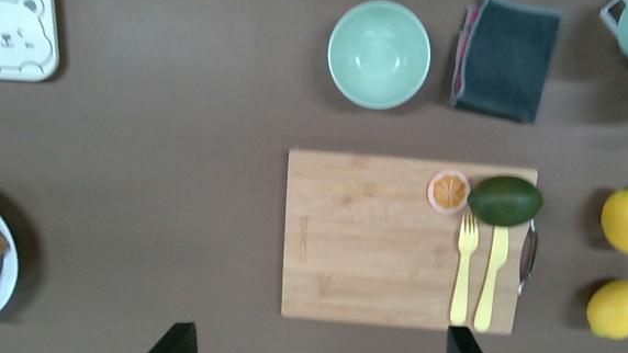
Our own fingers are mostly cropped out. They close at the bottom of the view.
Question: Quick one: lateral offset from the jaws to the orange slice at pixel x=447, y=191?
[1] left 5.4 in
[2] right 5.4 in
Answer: [2] right 5.4 in

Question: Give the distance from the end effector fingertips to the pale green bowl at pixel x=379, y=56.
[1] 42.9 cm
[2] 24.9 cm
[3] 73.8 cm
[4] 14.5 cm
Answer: [1] 42.9 cm

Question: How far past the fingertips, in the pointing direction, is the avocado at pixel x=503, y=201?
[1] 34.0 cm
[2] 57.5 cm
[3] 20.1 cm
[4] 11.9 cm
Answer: [1] 34.0 cm

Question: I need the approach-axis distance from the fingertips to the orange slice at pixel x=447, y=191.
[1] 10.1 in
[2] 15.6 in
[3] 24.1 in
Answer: [2] 15.6 in

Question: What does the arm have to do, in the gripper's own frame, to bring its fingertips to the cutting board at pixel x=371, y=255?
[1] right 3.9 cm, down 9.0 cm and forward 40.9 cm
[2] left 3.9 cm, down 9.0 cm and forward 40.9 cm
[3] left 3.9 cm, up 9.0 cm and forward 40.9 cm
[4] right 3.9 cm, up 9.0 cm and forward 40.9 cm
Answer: [1] right 3.9 cm, down 9.0 cm and forward 40.9 cm

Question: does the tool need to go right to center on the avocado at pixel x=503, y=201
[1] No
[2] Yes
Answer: [2] Yes

